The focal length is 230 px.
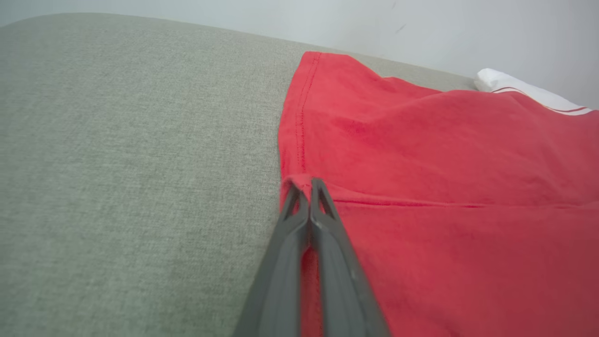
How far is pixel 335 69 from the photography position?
8.78 inches

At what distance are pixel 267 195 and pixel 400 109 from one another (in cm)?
13.0

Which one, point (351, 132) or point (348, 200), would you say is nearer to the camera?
point (348, 200)

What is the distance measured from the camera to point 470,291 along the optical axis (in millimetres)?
110

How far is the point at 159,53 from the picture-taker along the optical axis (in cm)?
20.6

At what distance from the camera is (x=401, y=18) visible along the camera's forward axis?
43.4 centimetres

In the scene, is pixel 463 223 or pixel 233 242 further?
pixel 463 223

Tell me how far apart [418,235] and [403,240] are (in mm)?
10

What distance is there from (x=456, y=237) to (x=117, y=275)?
172mm

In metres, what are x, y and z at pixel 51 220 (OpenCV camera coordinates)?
(-0.120, 0.021, 0.103)

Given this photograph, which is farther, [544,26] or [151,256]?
[544,26]

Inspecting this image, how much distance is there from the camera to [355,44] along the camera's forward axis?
0.469 m

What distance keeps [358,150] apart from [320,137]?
0.028 meters

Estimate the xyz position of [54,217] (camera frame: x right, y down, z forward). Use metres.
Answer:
(-0.119, 0.020, 0.104)

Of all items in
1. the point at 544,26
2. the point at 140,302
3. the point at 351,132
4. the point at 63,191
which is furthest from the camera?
the point at 544,26

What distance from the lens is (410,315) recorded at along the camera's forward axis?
0.330 feet

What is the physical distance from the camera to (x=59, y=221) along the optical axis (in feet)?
0.338

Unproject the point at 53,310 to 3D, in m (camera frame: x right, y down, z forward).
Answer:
(-0.100, 0.054, 0.084)

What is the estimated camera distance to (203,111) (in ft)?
0.527

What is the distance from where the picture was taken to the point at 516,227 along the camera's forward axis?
0.136 meters

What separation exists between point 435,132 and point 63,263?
24.1 centimetres

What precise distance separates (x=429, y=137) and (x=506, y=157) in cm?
6.4

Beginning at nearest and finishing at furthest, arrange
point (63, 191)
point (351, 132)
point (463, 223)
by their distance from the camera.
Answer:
point (63, 191) < point (463, 223) < point (351, 132)
